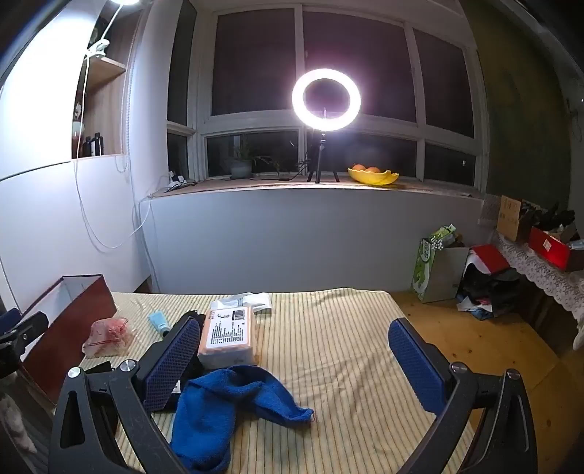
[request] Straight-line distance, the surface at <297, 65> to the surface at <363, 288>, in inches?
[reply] 55.7
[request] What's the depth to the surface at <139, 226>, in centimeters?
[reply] 74.5
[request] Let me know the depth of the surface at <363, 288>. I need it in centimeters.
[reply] 87.0
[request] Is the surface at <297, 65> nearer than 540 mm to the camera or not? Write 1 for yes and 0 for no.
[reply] 0
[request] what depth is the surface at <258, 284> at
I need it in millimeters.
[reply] 851
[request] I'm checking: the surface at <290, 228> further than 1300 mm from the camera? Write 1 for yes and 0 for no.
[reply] 0
